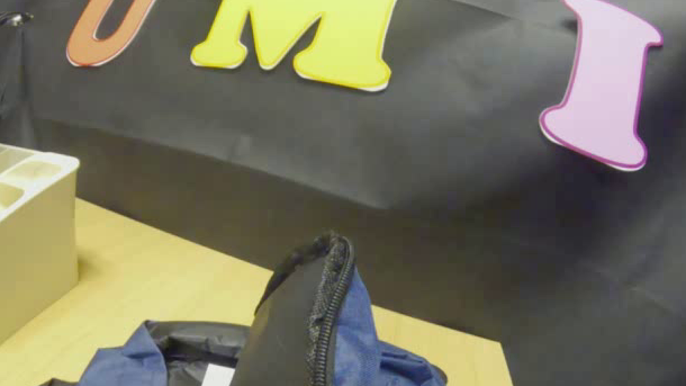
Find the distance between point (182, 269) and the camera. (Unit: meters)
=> 0.557 meters
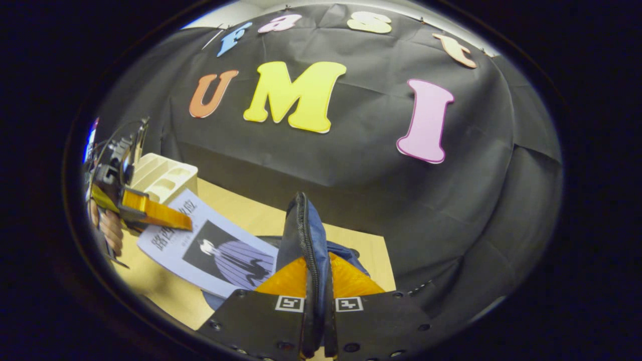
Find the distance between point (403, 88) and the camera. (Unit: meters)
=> 0.369 meters
